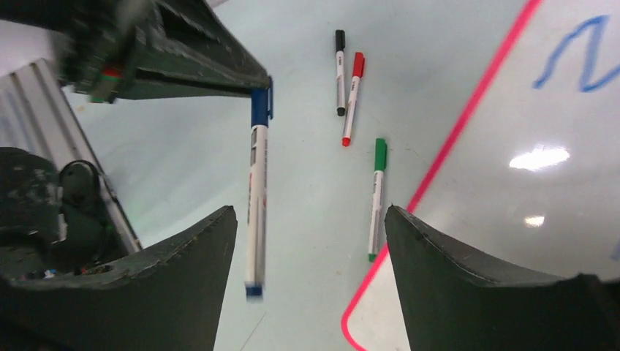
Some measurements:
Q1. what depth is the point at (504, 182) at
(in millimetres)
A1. The distance from the camera to the point at (504, 182) is 188 mm.

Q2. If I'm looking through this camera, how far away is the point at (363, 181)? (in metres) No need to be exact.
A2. The camera is separated from the point at (363, 181) by 0.36 m.

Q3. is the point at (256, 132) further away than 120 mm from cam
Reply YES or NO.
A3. YES

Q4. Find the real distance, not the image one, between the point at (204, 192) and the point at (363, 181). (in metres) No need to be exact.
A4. From the point at (204, 192) to the point at (363, 181) it is 0.18 m.

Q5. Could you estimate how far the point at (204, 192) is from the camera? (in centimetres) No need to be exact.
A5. From the lens, the point at (204, 192) is about 36 cm away.

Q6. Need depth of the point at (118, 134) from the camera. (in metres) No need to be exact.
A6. The range from the camera to the point at (118, 134) is 0.40 m.

